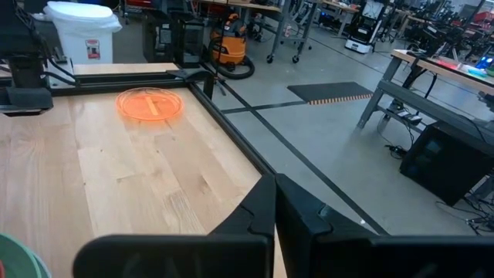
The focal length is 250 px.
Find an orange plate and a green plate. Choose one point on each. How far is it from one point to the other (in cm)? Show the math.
Orange plate: pixel (144, 103), depth: about 58.9 cm
Green plate: pixel (18, 259), depth: about 26.2 cm
Difference across the image: about 21.2 cm
Depth difference = 58.9 - 26.2 = 32.7 cm
Straight-line distance = sqrt(difference across the image^2 + depth difference^2) = sqrt(21.2^2 + 32.7^2) = 39.0 cm
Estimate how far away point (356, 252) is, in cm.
3.9
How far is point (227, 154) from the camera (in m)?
0.513
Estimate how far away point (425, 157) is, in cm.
183.3
